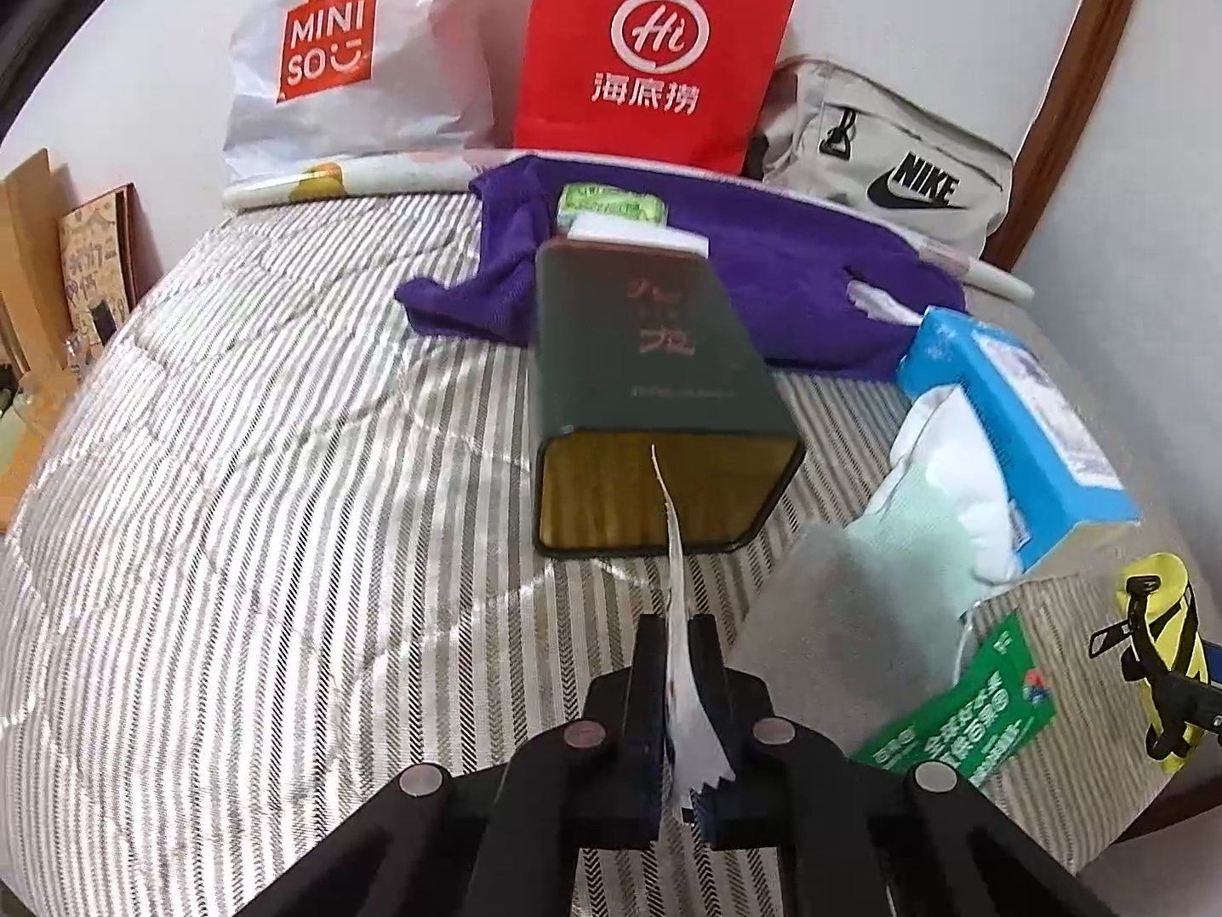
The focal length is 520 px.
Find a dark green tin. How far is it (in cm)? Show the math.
Position in the image: (656, 383)
Endpoints: (536, 387), (776, 385)
Size in pixels = √((776 - 536)² + (387 - 385)²) = 240 px
Actual size ≈ 7.4 cm
Depth = focal length · actual size / size in pixels = 520 · 7.4 / 240 = 16.0 cm
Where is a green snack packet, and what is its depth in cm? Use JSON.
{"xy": [971, 707], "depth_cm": 16.7}
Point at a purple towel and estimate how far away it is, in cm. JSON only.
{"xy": [767, 281], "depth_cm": 34.1}
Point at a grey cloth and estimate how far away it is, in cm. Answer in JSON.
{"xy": [835, 613], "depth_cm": 17.6}
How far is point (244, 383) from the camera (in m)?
0.187
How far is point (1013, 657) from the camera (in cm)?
18.6
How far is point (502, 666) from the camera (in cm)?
14.9
